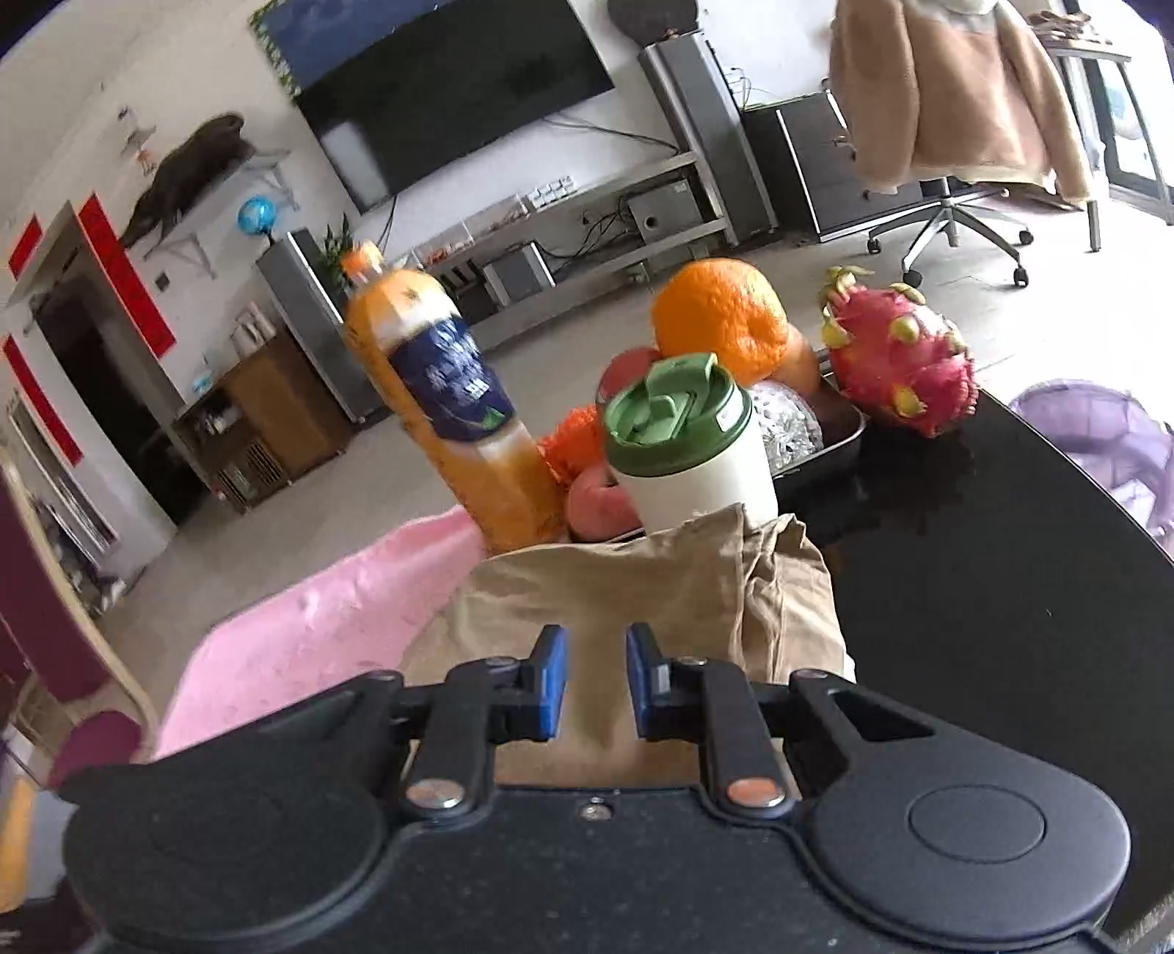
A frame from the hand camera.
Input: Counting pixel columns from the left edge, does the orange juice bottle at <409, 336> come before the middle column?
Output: yes
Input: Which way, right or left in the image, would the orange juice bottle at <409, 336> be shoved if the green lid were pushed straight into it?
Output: left
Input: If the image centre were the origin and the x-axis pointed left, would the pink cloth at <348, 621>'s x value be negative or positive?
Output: positive
